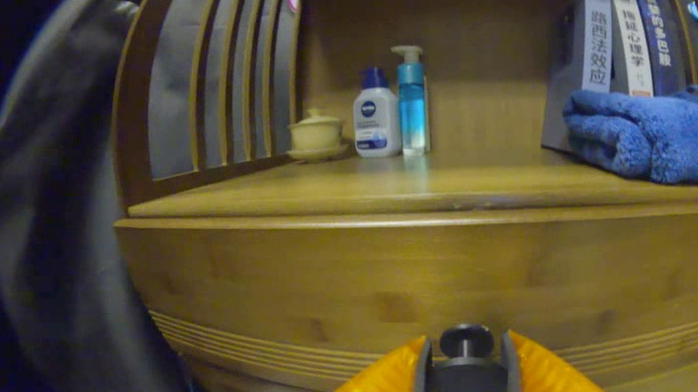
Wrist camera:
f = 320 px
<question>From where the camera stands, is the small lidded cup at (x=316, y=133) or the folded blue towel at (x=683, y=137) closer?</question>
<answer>folded blue towel</answer>
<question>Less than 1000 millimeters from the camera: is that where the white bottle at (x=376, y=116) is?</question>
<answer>yes</answer>
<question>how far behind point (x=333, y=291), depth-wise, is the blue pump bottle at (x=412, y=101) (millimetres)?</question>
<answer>252</answer>
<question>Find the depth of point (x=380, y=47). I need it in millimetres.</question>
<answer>490</answer>
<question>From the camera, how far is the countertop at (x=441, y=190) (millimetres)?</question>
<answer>157</answer>
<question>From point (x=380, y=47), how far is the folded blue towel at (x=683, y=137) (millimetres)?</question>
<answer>479</answer>
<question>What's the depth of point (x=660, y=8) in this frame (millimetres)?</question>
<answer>182</answer>
